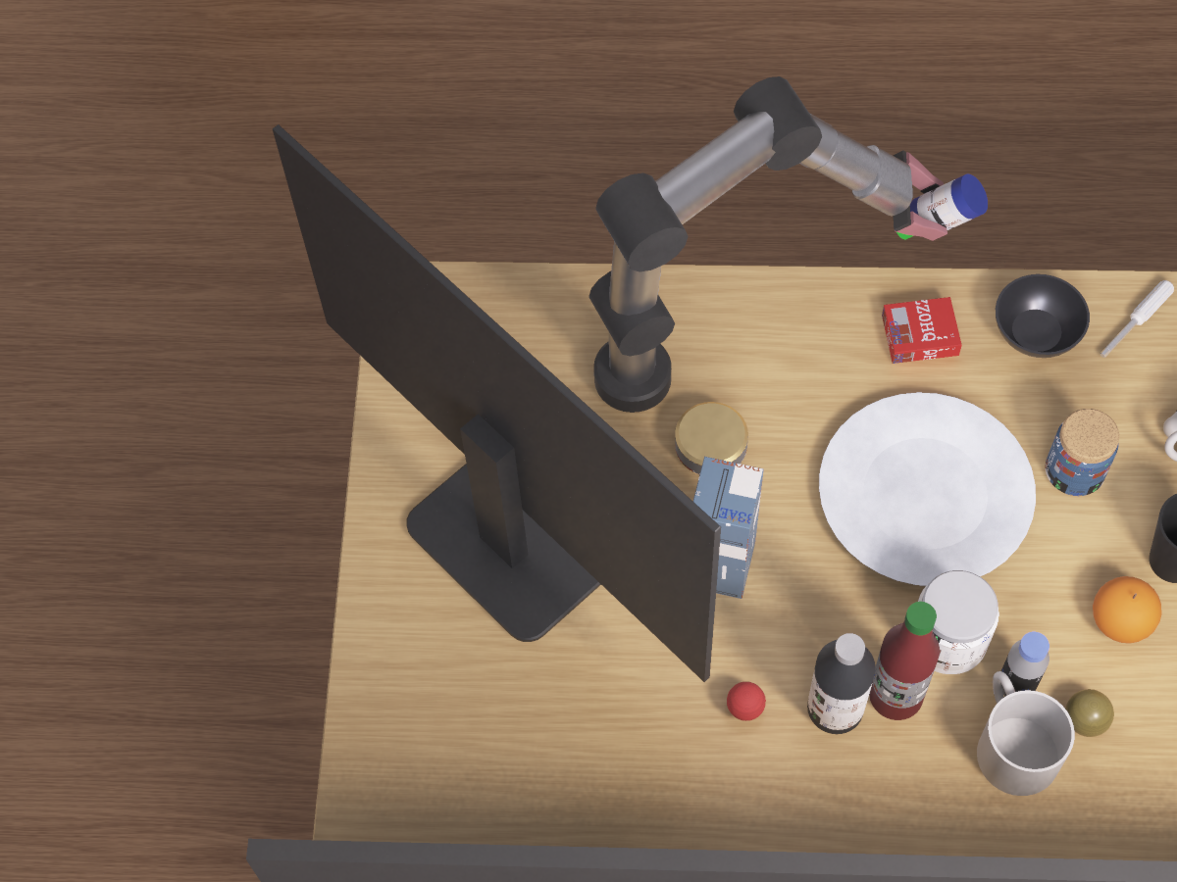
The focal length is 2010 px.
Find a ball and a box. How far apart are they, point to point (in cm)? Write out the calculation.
Ball: at (1090, 712), depth ≈ 214.8 cm
Box: at (921, 330), depth ≈ 239.5 cm
Gap in the image plane ≈ 44.6 cm
Depth gap = 239.5 - 214.8 = 24.7 cm
Total distance = √(gap in the image plane² + depth gap²) = √(44.6² + 24.7²) = 51.0 cm
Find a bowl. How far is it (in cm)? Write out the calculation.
Pixel: (1042, 316)
Opposite edges: (996, 316), (1089, 316)
Apparent size = 1089 - 996 = 93 px
Physical size ≈ 10.9 cm
Distance = focal length × physical size / apparent size = 2010 × 10.9 / 93 = 235.6 cm
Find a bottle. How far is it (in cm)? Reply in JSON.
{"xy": [1027, 661], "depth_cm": 212.4}
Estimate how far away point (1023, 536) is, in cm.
227.7
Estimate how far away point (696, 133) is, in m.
3.39
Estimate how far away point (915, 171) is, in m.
2.39
